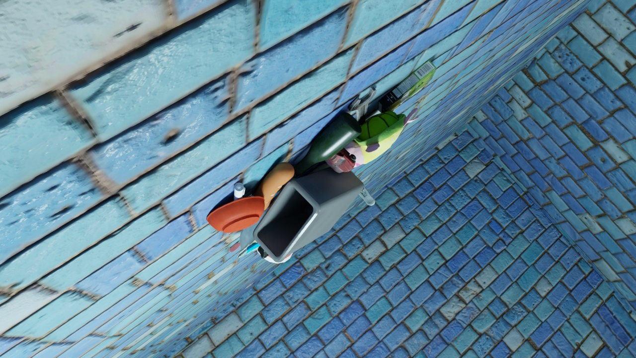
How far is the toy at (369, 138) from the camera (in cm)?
104.9
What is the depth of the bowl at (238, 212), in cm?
91.3
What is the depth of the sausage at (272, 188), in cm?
93.9
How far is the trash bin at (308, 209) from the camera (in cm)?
106.1
